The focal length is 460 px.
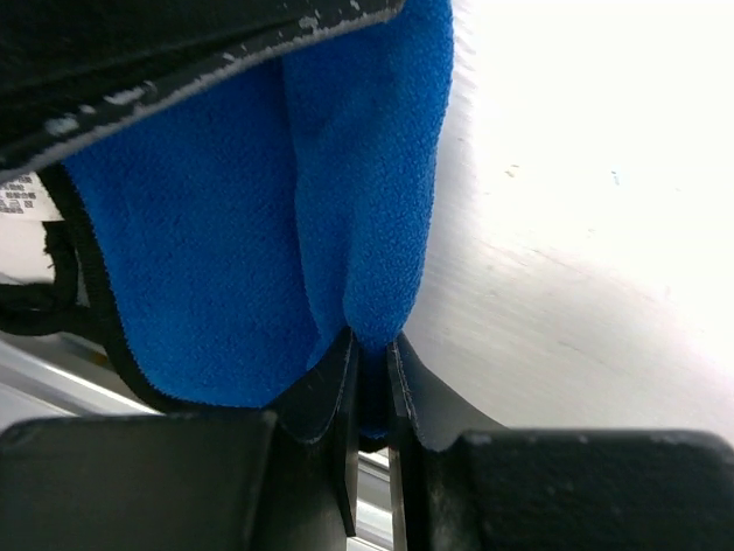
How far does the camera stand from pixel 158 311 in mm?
149

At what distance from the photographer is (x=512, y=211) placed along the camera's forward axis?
0.14 meters

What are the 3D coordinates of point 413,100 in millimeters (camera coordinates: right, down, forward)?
(12, -43, 114)

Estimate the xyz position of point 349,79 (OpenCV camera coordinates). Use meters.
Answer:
(-0.005, -0.052, 0.122)

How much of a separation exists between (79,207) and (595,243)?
163 mm

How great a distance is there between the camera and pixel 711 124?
0.13m

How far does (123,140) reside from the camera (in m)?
0.14

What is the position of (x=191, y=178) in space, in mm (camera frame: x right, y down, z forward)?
(-52, -29, 138)

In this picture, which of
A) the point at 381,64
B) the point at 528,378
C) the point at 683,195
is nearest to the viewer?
the point at 381,64

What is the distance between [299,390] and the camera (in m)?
0.09

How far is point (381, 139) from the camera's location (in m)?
0.12

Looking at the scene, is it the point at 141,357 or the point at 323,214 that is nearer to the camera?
the point at 323,214

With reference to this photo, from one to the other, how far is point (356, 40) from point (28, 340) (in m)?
0.16

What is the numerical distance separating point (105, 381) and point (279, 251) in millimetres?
94

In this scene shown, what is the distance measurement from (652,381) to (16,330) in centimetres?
23.2

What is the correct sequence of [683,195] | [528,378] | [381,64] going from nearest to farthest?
[381,64] < [683,195] < [528,378]

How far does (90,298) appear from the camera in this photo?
0.501 ft

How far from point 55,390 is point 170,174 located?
0.11 meters

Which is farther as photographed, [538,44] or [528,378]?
[528,378]

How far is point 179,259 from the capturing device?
0.14m

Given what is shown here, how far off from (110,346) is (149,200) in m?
0.05

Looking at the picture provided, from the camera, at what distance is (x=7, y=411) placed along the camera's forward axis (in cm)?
18.4

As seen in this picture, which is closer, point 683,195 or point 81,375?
point 683,195
